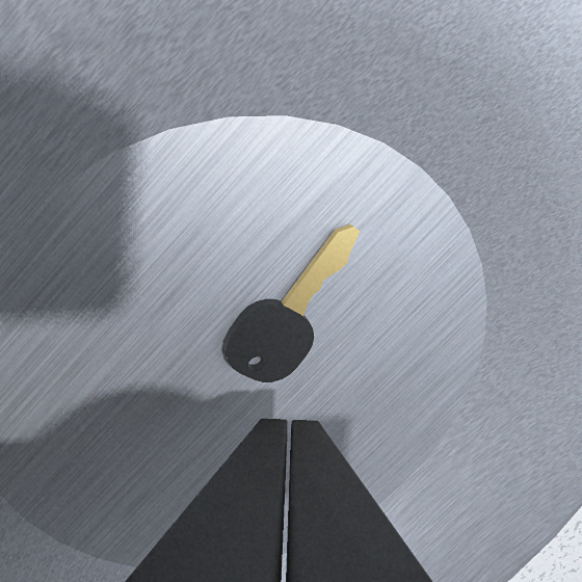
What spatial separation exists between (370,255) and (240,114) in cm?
4.4

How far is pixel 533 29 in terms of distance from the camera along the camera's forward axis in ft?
0.298

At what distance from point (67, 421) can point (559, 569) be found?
22.4 cm

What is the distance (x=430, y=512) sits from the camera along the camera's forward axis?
15.8 centimetres

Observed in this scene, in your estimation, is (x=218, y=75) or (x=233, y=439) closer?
(x=218, y=75)

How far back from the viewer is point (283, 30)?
85 millimetres

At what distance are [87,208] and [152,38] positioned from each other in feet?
0.107

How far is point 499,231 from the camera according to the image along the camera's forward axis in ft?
0.396

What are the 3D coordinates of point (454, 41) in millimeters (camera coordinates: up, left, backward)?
(47, -31, -91)

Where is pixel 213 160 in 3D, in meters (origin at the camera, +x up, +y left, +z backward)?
(0.025, 0.015, -0.095)

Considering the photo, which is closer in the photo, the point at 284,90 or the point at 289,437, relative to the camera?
the point at 284,90

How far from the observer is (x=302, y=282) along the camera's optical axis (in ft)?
0.361

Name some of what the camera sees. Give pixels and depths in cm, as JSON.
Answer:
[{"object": "plate", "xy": [223, 212], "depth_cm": 10.1}, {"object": "key", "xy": [285, 319], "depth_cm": 11.2}]

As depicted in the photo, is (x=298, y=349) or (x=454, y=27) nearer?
(x=454, y=27)

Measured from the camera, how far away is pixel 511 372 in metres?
0.143

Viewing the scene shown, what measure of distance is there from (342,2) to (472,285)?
0.250ft

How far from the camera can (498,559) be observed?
16.0cm

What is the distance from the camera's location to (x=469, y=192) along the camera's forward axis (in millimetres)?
114
